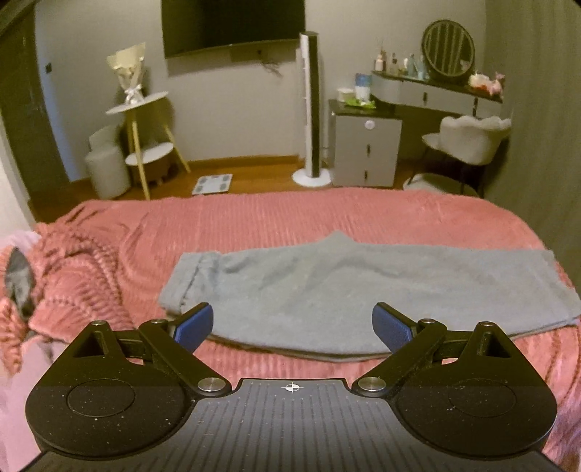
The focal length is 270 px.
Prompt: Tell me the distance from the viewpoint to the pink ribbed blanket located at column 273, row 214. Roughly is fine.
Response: about 0.69 m

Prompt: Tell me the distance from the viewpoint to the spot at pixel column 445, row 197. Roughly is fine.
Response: about 0.74 m

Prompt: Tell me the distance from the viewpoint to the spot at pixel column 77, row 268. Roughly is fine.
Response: about 0.41 m

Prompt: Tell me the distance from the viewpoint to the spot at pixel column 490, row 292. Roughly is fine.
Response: about 0.47 m

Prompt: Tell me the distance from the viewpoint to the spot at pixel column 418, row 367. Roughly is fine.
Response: about 0.07 m

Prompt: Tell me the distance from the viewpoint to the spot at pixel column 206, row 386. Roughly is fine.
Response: about 0.06 m

